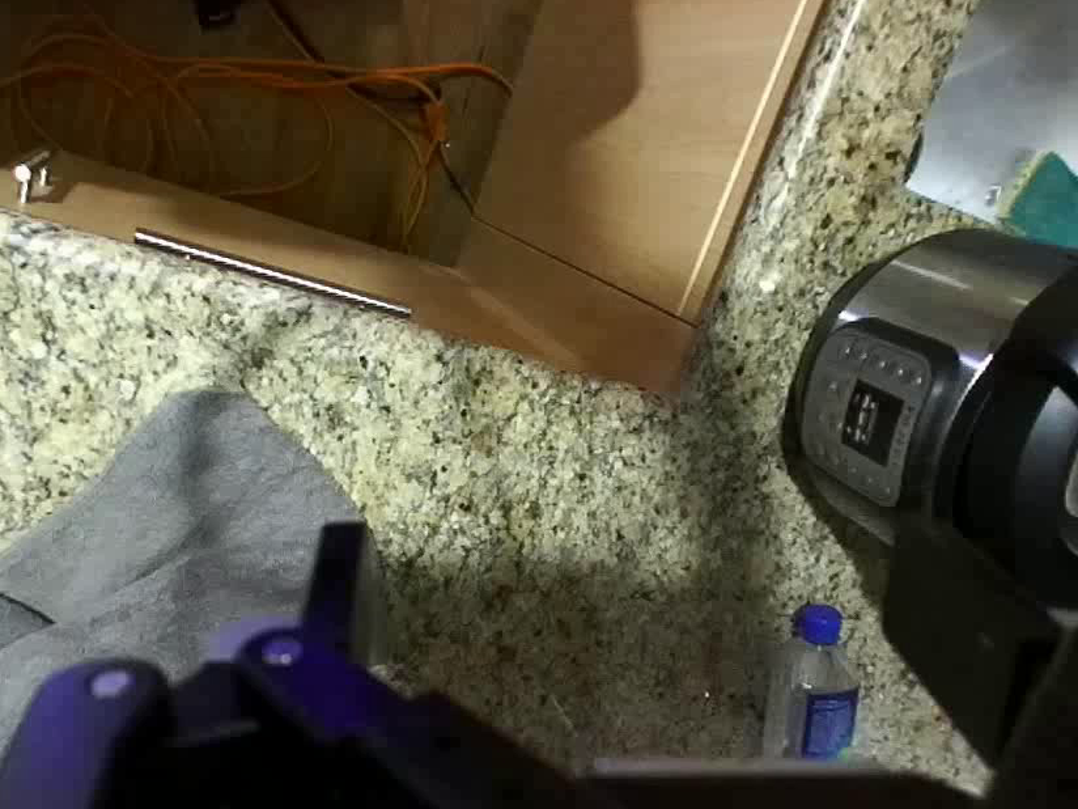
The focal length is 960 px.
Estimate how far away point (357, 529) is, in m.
0.150
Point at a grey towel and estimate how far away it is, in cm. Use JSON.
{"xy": [173, 554], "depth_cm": 62.3}
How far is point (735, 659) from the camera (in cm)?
82.6
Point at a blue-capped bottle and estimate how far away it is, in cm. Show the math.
Position in the image: (807, 711)
Opposite edges: (771, 678), (858, 685)
Span in pixels = sqrt((858 - 771)^2 + (685 - 678)^2) = 87 px
True span ≈ 7.1 cm
Distance = focal length * true span / span in pixels = 960 * 7.1 / 87 = 78.3 cm
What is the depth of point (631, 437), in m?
0.718
